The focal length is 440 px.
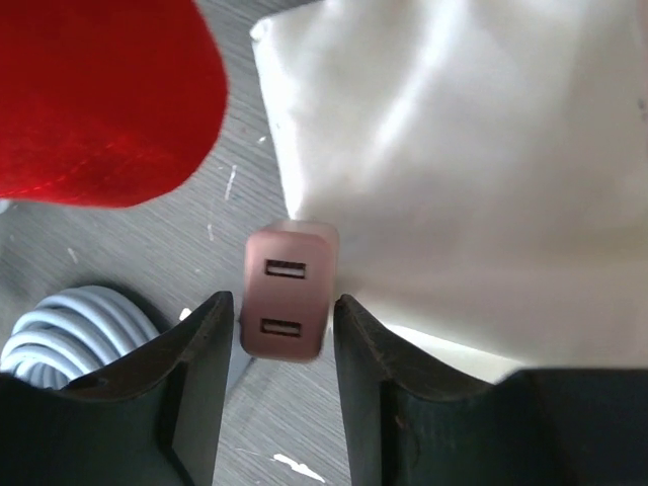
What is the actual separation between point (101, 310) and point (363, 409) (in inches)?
7.16

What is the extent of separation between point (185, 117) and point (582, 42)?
5.00 inches

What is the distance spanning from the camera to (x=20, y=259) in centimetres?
25.1

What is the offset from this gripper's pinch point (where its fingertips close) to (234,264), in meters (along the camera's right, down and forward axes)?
(-0.027, -0.010, 0.054)

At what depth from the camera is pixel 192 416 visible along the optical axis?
8.7cm

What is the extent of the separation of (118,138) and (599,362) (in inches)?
6.74

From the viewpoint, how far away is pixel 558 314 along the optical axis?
0.521 ft

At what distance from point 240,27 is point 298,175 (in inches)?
2.49

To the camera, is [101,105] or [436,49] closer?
[101,105]

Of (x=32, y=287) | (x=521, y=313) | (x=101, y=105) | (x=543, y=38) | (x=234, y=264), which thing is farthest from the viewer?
(x=32, y=287)

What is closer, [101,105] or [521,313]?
[101,105]

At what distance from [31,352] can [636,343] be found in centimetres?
25.7

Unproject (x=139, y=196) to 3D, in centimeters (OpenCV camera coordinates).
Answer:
(-3.3, -0.8, 7.7)

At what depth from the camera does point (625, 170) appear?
14.4 cm

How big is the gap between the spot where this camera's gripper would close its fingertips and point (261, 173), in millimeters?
63

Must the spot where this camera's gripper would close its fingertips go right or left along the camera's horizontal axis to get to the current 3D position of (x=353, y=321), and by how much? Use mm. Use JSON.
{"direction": "right", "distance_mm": 22}

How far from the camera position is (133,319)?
225 millimetres

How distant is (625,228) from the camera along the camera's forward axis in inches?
5.88

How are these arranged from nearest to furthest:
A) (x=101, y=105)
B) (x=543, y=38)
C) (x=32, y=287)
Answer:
(x=101, y=105) → (x=543, y=38) → (x=32, y=287)

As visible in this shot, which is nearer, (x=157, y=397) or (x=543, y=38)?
(x=157, y=397)

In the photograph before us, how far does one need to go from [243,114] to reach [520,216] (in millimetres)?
113

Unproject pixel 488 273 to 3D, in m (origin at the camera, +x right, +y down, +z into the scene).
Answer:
(0.060, 0.011, 0.165)

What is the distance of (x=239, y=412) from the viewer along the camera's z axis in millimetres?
228

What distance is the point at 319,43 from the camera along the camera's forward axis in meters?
0.157

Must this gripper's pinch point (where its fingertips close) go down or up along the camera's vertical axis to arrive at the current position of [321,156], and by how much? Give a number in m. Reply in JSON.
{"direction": "up", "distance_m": 0.053}

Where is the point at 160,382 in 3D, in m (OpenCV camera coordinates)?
(-0.027, 0.023, 0.070)

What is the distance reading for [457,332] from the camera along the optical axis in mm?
170
